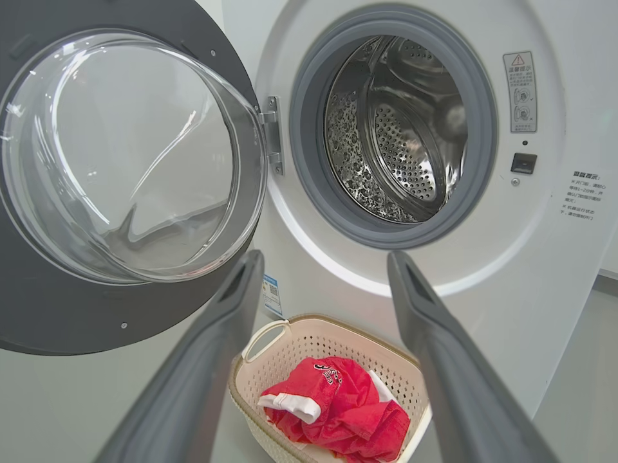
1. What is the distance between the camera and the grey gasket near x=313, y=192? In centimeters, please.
56.3 centimeters
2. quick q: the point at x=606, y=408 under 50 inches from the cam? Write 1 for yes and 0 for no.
1
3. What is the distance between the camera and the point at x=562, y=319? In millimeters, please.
367 millimeters
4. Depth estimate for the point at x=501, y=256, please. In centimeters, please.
39.9 centimeters
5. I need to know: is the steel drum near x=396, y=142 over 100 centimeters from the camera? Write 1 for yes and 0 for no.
0
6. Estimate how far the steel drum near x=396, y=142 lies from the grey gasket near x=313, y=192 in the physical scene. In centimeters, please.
15.8 centimeters
